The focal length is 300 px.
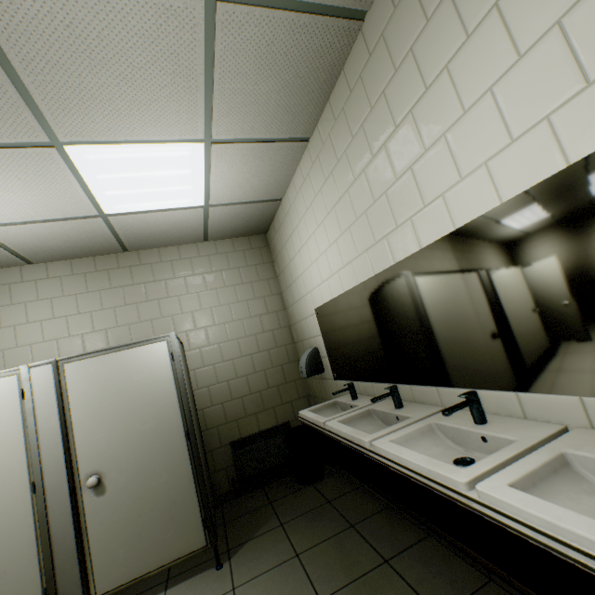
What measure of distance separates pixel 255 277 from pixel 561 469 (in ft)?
12.3

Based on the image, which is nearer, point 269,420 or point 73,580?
point 73,580

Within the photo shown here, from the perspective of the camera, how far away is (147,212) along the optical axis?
3121mm

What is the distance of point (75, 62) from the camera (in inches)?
61.9

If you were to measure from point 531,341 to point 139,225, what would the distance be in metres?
3.56

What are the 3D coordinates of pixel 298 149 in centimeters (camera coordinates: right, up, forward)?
(1, 137, 276)

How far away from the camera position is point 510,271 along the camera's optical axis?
127 cm

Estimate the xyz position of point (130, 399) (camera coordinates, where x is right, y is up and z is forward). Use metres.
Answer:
(-1.40, -0.86, 2.50)

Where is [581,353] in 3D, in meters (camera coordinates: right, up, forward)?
(1.04, -0.21, 1.09)

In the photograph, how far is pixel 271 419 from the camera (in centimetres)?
393

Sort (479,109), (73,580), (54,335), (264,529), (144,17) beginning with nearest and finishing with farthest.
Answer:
(479,109) → (144,17) → (73,580) → (264,529) → (54,335)

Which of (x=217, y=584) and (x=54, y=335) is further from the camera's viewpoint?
(x=54, y=335)

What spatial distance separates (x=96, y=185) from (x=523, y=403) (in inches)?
129

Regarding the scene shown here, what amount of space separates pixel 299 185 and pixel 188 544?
3337 mm

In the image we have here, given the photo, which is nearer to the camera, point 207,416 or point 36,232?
point 36,232

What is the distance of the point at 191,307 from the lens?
156 inches

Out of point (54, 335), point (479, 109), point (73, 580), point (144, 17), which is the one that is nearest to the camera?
point (479, 109)

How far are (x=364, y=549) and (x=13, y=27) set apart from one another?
3.67 metres

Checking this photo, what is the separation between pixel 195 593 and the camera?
221 centimetres

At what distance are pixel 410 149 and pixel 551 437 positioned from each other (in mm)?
1485

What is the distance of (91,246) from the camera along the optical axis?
3.48 metres

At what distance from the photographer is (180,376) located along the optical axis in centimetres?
264

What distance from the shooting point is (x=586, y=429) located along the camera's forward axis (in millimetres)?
1104
